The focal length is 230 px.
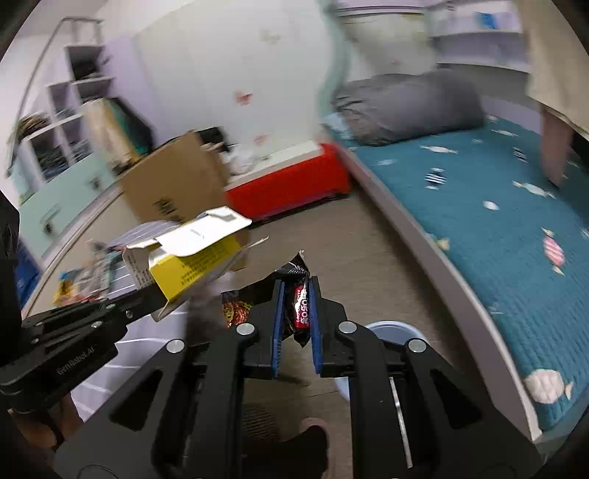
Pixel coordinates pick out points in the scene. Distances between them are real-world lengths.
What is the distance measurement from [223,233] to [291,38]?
5.560 ft

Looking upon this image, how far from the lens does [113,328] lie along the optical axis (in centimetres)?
8.6

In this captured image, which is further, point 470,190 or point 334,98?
point 334,98

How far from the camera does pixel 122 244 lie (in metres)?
0.419

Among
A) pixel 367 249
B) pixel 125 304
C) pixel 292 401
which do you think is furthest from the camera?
pixel 367 249

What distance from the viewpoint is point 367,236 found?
120.6cm

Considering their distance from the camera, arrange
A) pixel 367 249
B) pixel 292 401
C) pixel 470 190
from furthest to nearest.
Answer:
pixel 367 249
pixel 292 401
pixel 470 190

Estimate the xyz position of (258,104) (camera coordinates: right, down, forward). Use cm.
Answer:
(-26.7, -89.0, 146.3)

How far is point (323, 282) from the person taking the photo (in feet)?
3.483

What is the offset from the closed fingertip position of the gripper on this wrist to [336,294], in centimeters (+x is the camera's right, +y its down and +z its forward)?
(18.2, 26.8, 85.6)

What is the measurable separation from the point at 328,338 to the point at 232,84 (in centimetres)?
172.4

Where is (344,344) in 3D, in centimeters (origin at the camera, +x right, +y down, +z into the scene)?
(1.7, 4.1, 7.1)

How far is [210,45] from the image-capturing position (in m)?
1.149

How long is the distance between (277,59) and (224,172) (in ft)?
2.947

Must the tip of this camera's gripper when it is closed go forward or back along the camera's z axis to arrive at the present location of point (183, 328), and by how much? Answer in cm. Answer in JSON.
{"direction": "forward", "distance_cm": 5.9}

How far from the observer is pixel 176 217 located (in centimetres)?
110.7

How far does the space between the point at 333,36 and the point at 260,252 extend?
63.58 inches

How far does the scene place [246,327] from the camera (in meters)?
0.078

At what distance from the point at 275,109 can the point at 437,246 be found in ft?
4.721

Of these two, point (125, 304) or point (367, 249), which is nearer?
point (125, 304)

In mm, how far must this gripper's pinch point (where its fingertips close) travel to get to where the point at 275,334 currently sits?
54

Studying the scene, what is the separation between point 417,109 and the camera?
92.0cm

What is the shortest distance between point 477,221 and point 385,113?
734mm

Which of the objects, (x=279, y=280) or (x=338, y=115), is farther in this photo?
(x=338, y=115)

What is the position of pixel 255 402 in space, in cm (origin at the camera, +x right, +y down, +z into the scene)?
(-15.5, 67.3, 66.6)

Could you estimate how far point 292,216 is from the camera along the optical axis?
63.12 inches

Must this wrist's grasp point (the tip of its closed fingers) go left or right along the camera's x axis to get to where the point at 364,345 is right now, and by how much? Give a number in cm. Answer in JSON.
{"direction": "right", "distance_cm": 2.2}
